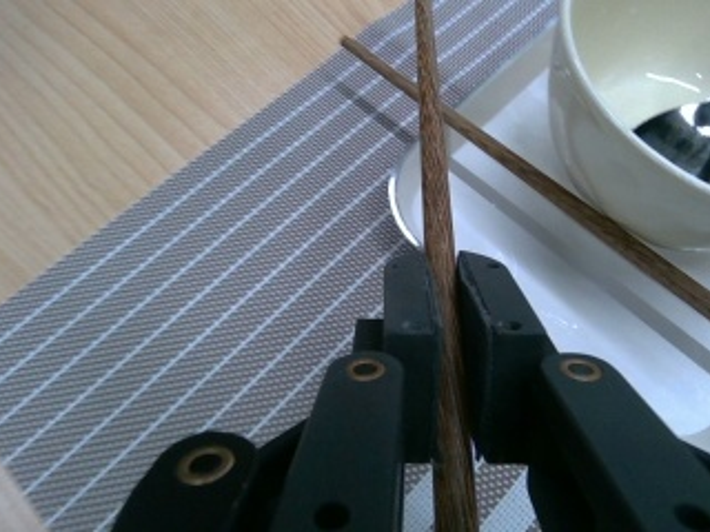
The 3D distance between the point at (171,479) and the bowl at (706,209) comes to 136 millimeters.
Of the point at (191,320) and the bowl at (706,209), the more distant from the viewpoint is the point at (191,320).
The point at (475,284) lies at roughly 90 millimeters from the camera.
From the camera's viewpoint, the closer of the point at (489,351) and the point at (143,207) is the point at (489,351).
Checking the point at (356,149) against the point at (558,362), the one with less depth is the point at (558,362).
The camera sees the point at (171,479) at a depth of 55 millimeters.
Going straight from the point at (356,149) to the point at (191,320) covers 94 millimeters.
